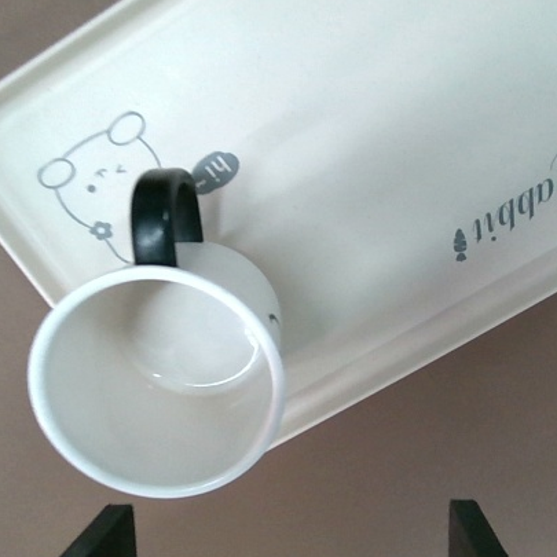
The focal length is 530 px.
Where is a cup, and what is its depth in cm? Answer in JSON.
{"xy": [157, 376], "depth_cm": 28.9}
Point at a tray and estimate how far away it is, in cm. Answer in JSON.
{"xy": [427, 151], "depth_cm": 26.5}
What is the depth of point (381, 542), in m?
0.334
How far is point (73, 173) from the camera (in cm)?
25.7
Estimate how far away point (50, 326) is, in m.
0.191
